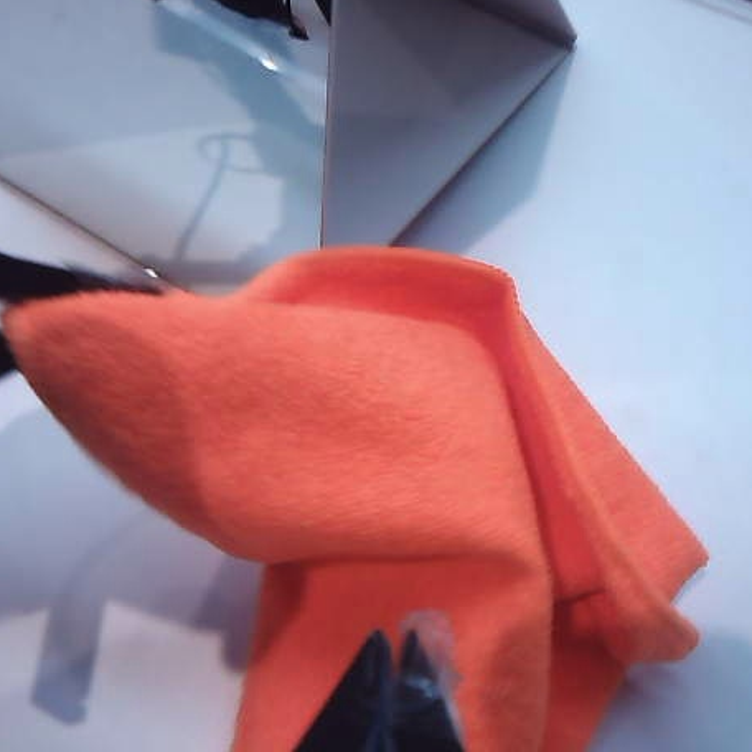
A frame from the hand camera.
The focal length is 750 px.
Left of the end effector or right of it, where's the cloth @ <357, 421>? left
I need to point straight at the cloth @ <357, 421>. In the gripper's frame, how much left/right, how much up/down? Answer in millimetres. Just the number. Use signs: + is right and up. [-22, -37]
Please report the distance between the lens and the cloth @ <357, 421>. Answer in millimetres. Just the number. 198
